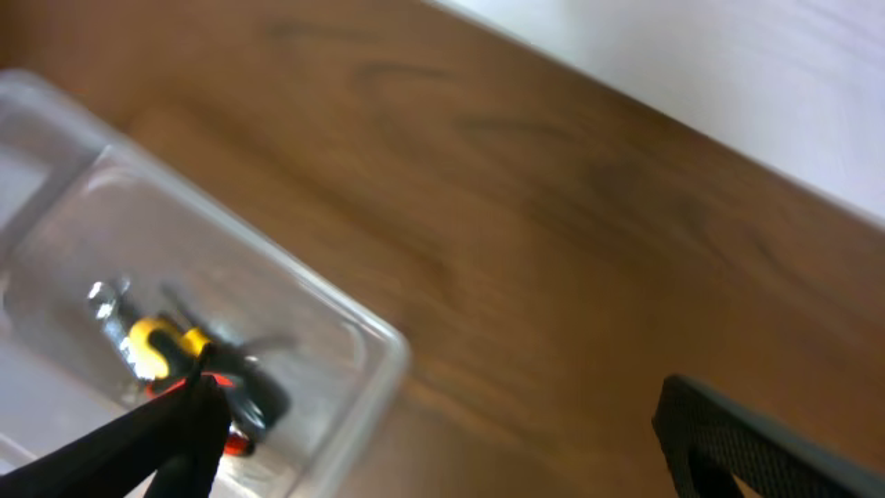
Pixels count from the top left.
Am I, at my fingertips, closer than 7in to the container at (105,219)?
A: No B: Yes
A: No
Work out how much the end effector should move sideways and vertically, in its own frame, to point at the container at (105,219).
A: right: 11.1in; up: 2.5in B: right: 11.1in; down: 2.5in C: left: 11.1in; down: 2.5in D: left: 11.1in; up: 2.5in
C: left: 11.1in; down: 2.5in
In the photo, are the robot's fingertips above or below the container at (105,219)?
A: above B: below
B: below
